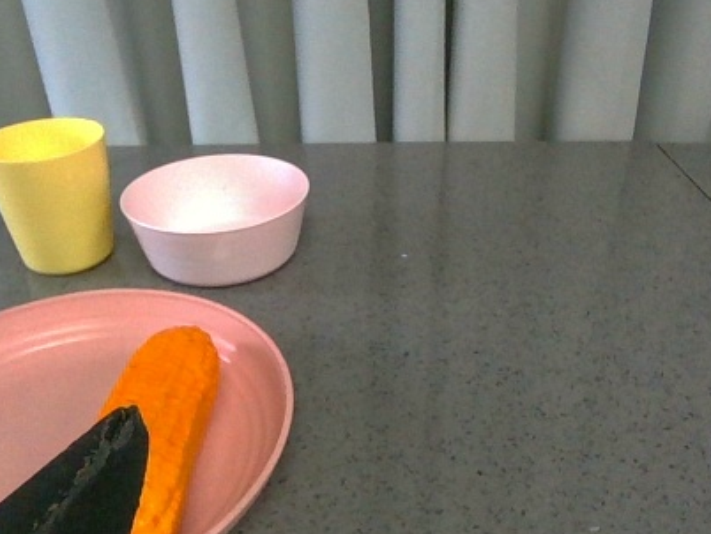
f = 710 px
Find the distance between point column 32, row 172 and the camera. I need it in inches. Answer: 15.9
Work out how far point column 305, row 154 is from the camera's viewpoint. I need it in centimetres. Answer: 62.3
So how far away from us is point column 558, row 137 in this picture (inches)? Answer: 26.4
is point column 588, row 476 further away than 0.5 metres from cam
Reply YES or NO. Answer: NO
